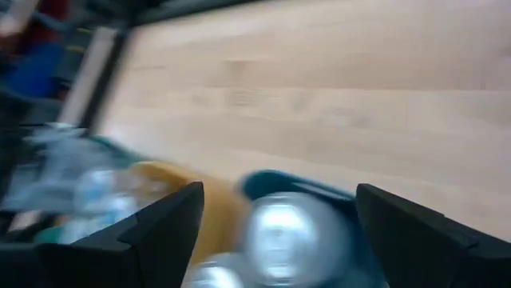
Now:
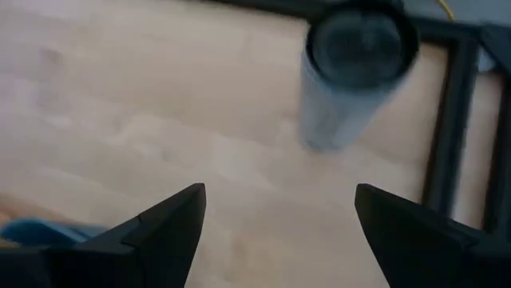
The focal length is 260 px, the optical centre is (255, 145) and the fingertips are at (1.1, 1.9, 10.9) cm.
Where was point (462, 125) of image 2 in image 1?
out of view
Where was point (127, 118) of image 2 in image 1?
[313, 98]
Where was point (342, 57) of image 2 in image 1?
out of view
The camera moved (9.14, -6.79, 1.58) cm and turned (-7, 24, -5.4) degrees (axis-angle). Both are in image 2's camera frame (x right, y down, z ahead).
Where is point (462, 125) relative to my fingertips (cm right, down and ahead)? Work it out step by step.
In image 1: out of view, so can't triangulate
Depth by eye ~ 24.4 cm
Right of the camera ~ 19.7 cm
Down from the camera ~ -2.0 cm
Offset = (right, down, depth) - fingertips = (19.7, -2.0, 24.4) - (1.1, 1.9, 10.9) = (18.6, -3.9, 13.5) cm
If I closed now, would that point be between the fingertips? no
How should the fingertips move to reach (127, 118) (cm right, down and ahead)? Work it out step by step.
In image 1: (313, 98)
Lens distortion: small
Without the rotation = (313, 98) rotated by (7, -24, 5.4) degrees = (208, 65)
Shift in x = 208 - 127 = 81 px
Pixels from centre = 208 - 255 = -47 px
Depth = (focal length * move right - pixels from centre * move ahead) / shift = (260 * 9.14 - (-47) * 1.58) / 81 = (2376.4 - (-74.26)) / 81 = 2450.66 / 81 = 30.3 cm
Right of the camera ~ -15.1 cm
Down from the camera ~ -3.2 cm
Offset = (right, down, depth) - fingertips = (-15.1, -3.2, 30.3) - (1.1, 1.9, 10.9) = (-16.2, -5.1, 19.4) cm
If I closed now, would that point be between the fingertips? no
